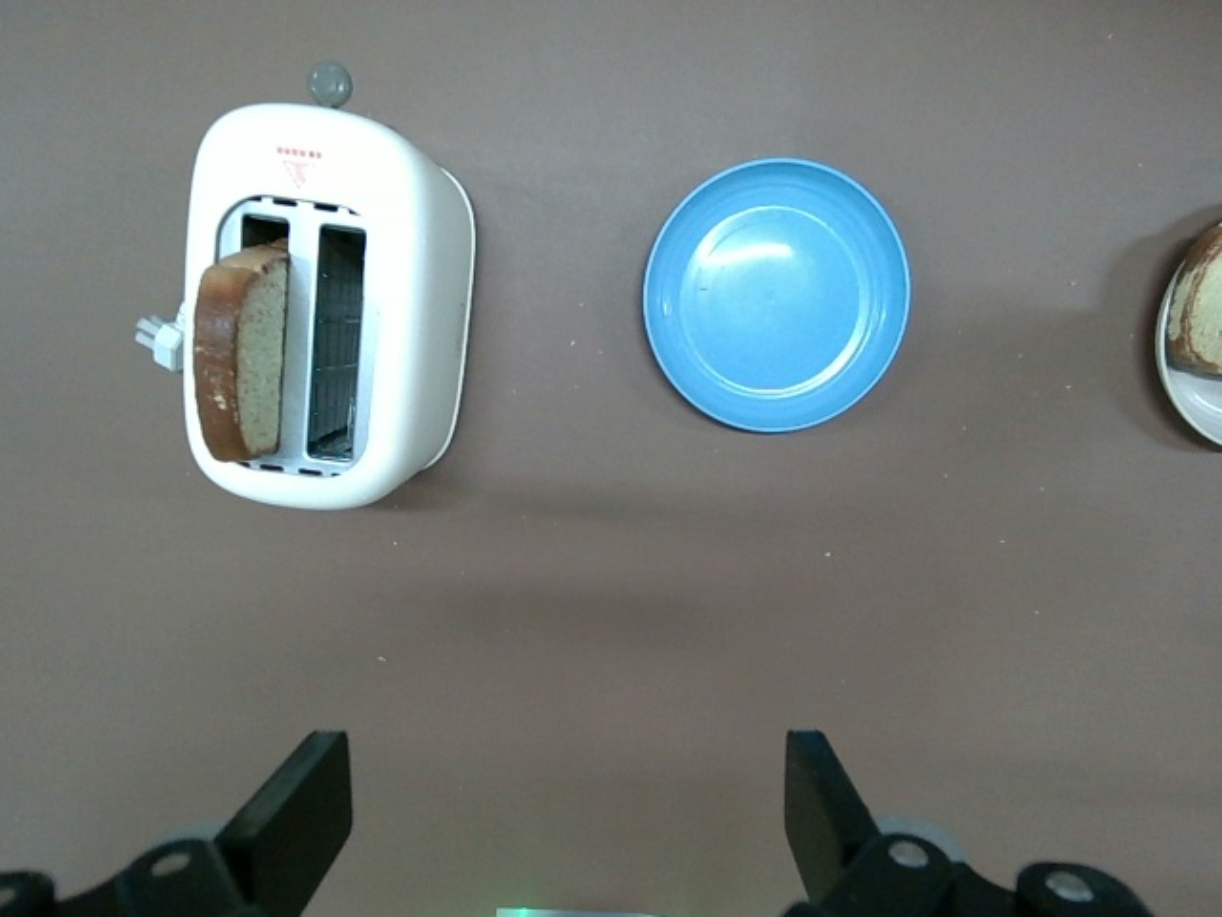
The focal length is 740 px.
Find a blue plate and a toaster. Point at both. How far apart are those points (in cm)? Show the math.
Blue plate: pixel (778, 291), depth ≈ 56.1 cm
Toaster: pixel (375, 220), depth ≈ 39.5 cm
Difference across the image ≈ 25.2 cm
Depth difference = 56.1 - 39.5 = 16.6 cm
Distance = √(difference across the image² + depth difference²) = √(25.2² + 16.6²) = 30.2 cm
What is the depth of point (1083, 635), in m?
0.64
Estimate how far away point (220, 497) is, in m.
0.58
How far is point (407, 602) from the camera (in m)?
0.60
